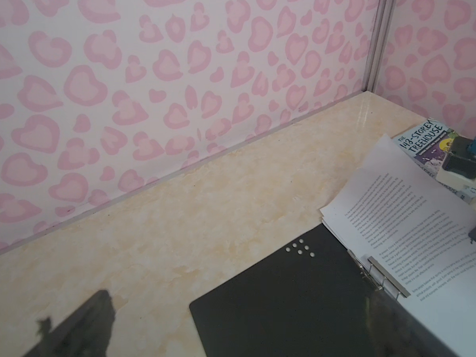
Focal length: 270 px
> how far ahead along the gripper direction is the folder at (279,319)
~188 millimetres.
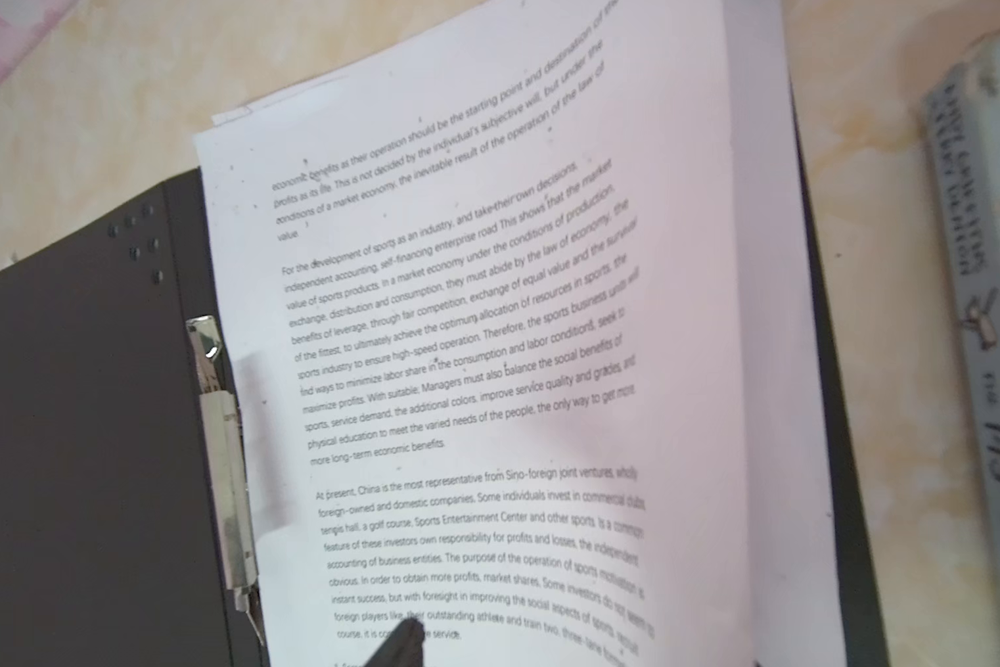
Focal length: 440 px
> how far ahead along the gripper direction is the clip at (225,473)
~72 millimetres.
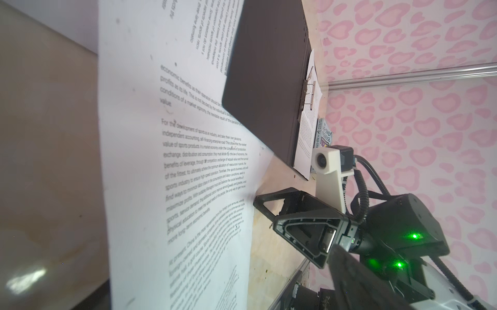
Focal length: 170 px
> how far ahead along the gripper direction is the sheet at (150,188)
~36 millimetres.
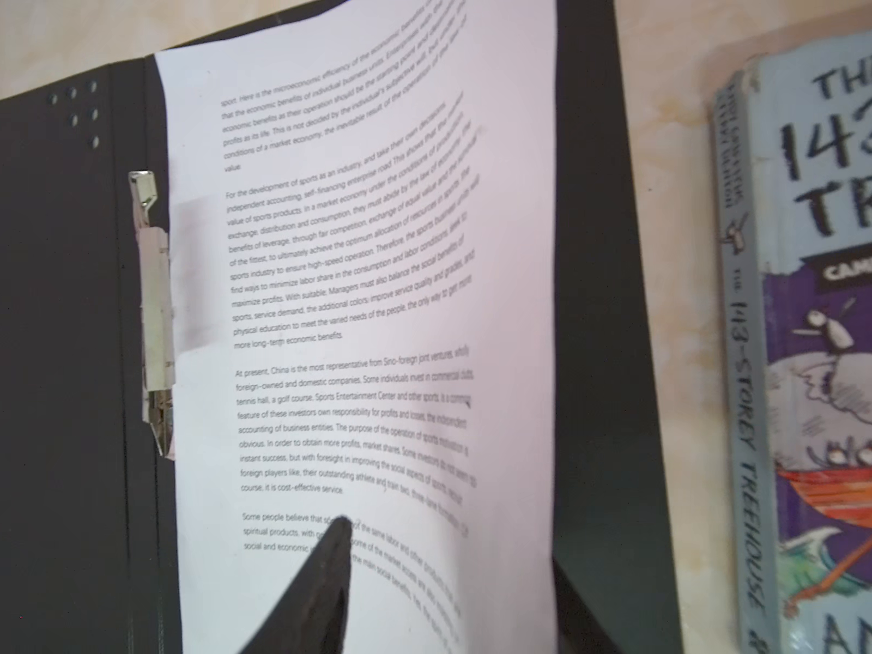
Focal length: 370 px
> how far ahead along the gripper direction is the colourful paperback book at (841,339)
~35 millimetres.
